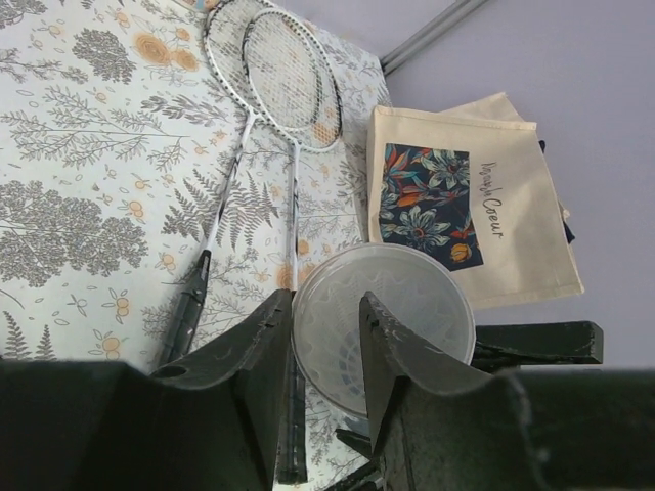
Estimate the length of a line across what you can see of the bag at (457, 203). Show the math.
Actual span ≈ 25.5 cm
Edge pixels: (369, 213), (555, 194)
Apparent span = √((555 - 369)² + (213 - 194)²) = 187 px
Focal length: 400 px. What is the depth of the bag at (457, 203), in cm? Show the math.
Depth = focal length · actual span / apparent span = 400 · 25.5 / 187 = 54.5 cm
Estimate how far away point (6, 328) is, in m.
0.291
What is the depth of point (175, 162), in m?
0.432
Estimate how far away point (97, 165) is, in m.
0.372
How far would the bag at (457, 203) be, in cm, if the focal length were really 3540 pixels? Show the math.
Depth = focal length · actual span / apparent span = 3540 · 25.5 / 187 = 482.7 cm
